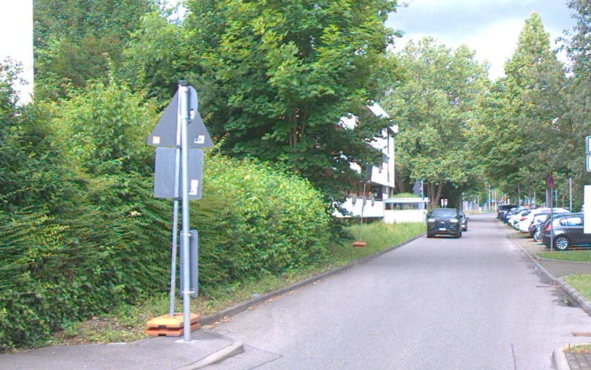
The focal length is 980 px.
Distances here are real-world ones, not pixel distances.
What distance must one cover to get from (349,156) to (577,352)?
19.0 metres

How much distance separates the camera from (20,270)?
1088 centimetres

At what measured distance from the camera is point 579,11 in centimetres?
2137

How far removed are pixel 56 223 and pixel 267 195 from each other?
28.9 feet

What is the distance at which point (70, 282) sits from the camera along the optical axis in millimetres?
12154

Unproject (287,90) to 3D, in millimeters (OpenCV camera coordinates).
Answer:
(-203, -2422, 26872)

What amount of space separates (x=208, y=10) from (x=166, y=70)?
3.14 m

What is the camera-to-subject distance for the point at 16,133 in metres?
11.5

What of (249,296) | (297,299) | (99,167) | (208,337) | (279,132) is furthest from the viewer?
(279,132)

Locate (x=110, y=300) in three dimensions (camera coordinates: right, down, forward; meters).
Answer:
(-2.40, 1.45, 13.20)

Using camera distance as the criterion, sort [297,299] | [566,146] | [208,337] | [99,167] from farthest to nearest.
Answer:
[566,146]
[297,299]
[99,167]
[208,337]

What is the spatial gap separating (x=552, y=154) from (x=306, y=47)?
10.4 metres

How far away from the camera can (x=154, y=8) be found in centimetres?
3129

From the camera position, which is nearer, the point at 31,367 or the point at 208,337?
the point at 31,367

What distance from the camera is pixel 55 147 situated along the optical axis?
1145cm

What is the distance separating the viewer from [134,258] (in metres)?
13.9

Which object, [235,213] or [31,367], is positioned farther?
[235,213]

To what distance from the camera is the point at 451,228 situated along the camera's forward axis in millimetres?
58759

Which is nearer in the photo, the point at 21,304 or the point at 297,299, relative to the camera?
the point at 21,304

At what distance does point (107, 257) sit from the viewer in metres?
12.8

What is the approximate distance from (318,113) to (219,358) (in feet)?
57.1

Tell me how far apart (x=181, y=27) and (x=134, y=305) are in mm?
18705

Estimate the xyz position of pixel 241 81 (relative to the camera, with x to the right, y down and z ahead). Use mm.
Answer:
(-1492, -2789, 28147)
